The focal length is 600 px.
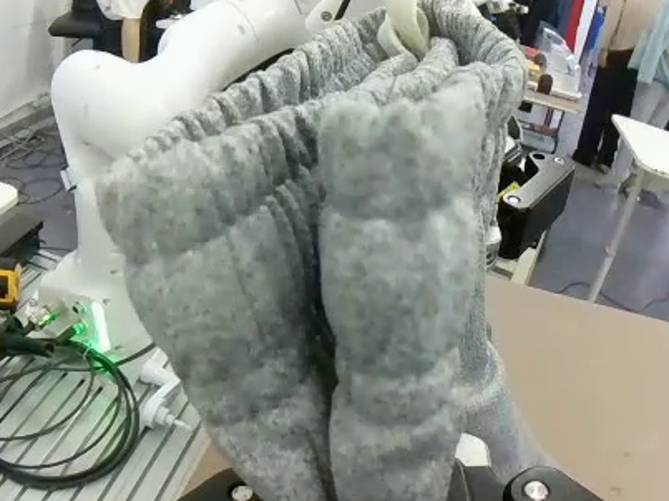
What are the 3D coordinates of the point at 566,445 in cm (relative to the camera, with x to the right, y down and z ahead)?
(24.1, 20.9, 57.9)

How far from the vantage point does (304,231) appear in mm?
71

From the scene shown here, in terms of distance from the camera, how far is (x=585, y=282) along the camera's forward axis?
266.1 centimetres

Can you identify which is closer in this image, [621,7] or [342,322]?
[342,322]

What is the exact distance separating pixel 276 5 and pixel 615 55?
3.64 metres

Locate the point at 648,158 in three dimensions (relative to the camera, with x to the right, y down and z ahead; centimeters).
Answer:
(94.1, -27.5, 162.4)

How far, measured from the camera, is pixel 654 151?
170.3cm

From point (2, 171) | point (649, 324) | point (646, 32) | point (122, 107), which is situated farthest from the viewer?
point (646, 32)

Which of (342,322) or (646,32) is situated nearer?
(342,322)

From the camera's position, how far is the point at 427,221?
61mm

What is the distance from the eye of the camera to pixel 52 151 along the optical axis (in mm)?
2865

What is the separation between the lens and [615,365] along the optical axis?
71.3 centimetres

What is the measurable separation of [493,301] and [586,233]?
260.8 cm

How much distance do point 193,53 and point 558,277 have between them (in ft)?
7.75

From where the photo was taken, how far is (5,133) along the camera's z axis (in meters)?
2.91

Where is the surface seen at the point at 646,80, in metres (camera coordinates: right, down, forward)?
(1.876, -1.029, 3.192)

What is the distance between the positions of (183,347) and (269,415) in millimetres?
14

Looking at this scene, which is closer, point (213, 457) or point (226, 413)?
point (226, 413)

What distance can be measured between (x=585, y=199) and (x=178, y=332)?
12.582 feet

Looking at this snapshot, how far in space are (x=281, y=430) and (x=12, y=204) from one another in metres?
1.11

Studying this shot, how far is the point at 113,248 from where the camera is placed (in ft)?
2.41

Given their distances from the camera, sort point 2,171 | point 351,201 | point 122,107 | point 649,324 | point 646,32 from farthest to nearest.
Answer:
point 646,32 → point 2,171 → point 649,324 → point 122,107 → point 351,201

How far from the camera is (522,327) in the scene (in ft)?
2.50
